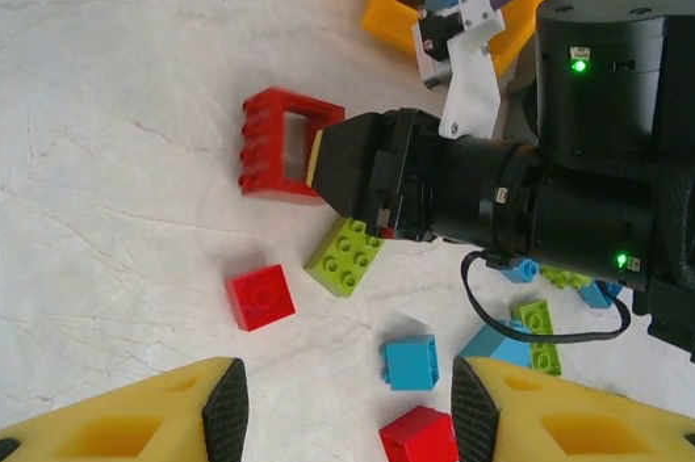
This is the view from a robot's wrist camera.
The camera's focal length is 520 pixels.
After swapping the small blue cube at [591, 295] with the red hollow square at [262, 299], is the red hollow square on the right or left side of the small blue cube at [591, 295], as seen by the camera?
Answer:
Right
Would a small pan to the left move the small blue cube at [591, 295] closer to the edge of the picture?
Answer:
Yes
Someone behind the camera is looking at the blue lego at [410, 357]. Which way should they turn their head to see the red hollow square, right or left?
Answer:
Left
